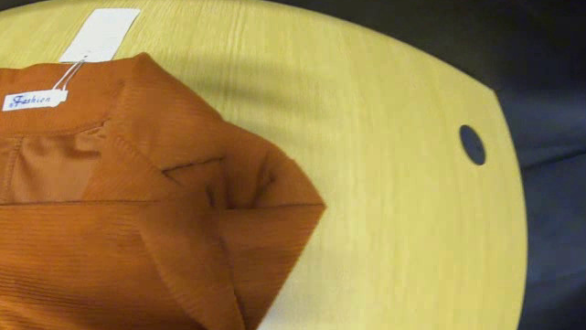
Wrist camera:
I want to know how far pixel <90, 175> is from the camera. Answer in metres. Its depth is about 0.160 metres.
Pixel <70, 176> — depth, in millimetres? Maybe 156 millimetres.
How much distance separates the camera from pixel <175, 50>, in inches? Roughly 9.8 inches.
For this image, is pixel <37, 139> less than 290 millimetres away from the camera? Yes.
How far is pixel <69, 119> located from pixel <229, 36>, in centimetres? About 17.8 centimetres, straight-line.
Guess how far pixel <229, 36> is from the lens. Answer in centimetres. Estimated at 27.0 centimetres.
